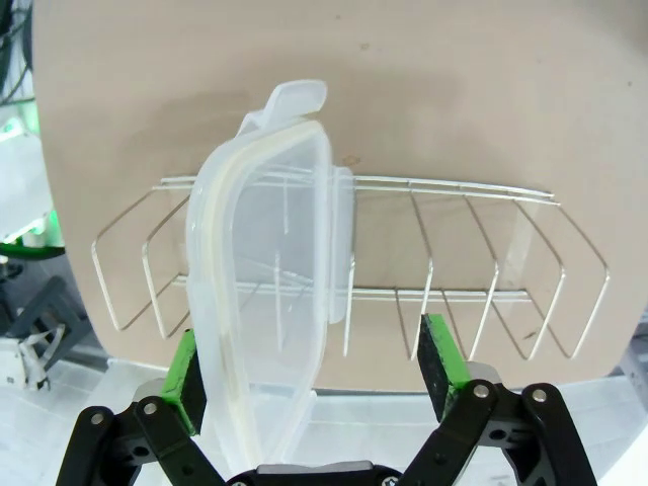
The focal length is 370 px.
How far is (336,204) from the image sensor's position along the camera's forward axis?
0.250m

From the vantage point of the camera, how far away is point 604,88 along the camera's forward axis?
198 millimetres

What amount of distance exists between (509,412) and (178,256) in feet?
0.923

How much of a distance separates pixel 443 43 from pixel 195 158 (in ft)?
0.642

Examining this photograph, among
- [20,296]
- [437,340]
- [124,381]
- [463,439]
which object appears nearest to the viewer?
[463,439]

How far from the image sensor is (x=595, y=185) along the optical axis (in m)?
0.230

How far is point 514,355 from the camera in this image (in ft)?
1.007

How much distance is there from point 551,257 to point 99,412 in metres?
0.306

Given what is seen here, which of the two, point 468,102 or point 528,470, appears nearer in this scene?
point 528,470

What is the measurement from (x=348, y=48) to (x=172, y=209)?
0.184 m

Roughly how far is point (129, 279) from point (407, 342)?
267 millimetres

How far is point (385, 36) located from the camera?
21.1cm

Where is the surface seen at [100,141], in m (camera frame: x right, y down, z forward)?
(-0.192, -0.091, 0.260)

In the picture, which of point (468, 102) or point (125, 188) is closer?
point (468, 102)

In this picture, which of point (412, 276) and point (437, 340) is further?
point (412, 276)

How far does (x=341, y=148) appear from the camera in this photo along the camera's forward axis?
9.73 inches

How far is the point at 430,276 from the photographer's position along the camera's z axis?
27.6cm

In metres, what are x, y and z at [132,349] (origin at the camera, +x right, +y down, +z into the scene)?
(-0.221, 0.113, 0.364)

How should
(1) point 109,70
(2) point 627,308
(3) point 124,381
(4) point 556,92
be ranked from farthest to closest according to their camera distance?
(3) point 124,381, (2) point 627,308, (1) point 109,70, (4) point 556,92

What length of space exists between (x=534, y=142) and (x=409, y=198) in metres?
0.102

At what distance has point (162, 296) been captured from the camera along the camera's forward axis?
0.322m

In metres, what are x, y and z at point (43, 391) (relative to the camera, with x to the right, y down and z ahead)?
(-1.613, 0.804, 1.519)

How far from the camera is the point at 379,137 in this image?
0.241m
